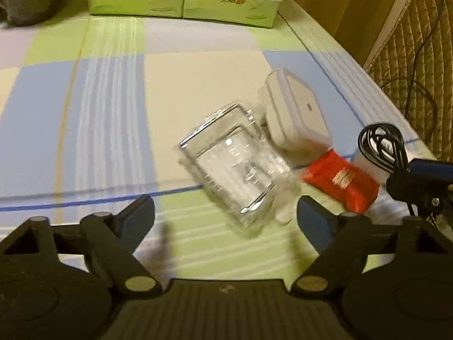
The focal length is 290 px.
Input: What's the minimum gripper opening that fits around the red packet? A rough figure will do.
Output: Somewhere near 3 cm.
